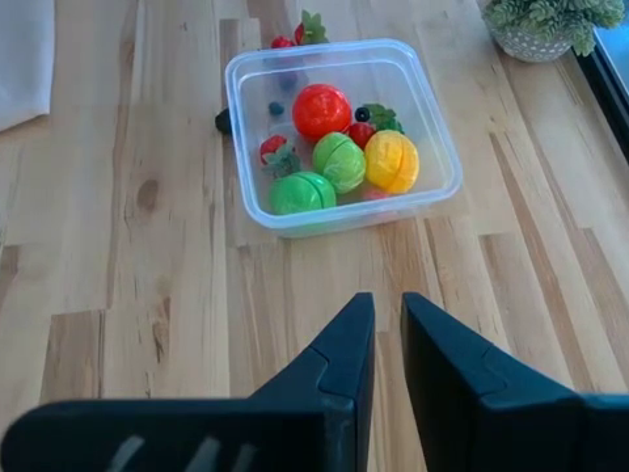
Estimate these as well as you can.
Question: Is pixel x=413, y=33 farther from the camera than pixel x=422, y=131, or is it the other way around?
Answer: pixel x=413, y=33

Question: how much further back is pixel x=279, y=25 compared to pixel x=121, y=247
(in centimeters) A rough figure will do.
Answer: 14 centimetres

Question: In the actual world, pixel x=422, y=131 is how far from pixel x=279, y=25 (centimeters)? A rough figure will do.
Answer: 25 centimetres

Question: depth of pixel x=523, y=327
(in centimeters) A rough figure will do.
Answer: 36 centimetres

